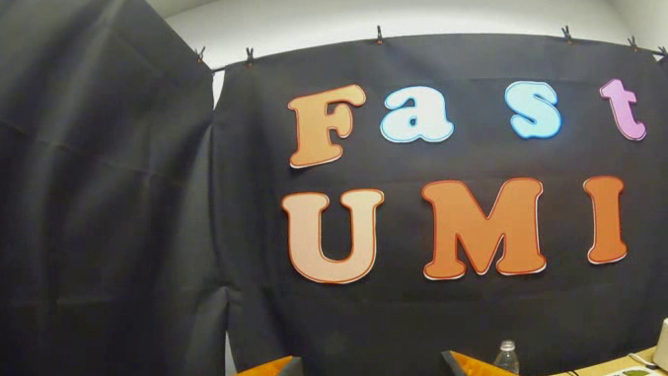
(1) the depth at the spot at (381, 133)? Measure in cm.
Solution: ~103.2 centimeters
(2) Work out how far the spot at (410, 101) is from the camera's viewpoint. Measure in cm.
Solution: ~103.7 centimeters
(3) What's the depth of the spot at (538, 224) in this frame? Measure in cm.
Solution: ~79.6 centimeters
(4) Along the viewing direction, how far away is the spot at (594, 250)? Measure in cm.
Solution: ~72.1 centimeters
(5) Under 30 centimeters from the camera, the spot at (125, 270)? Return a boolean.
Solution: false
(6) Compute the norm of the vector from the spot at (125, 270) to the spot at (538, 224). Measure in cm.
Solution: ~117.9 centimeters
